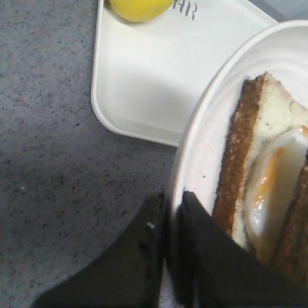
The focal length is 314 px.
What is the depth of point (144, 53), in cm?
35.0
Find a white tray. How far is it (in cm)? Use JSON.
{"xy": [157, 77], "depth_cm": 35.4}
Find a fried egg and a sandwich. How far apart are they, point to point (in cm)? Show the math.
Fried egg: pixel (278, 186), depth: about 13.7 cm
Sandwich: pixel (240, 161), depth: about 14.5 cm
Offset across the image: about 1.8 cm
Depth offset = 14.5 - 13.7 = 0.8 cm
Straight-line distance = sqrt(offset across the image^2 + depth offset^2) = sqrt(1.8^2 + 0.8^2) = 2.0 cm
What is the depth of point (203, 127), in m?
0.144
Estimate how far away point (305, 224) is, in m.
0.121
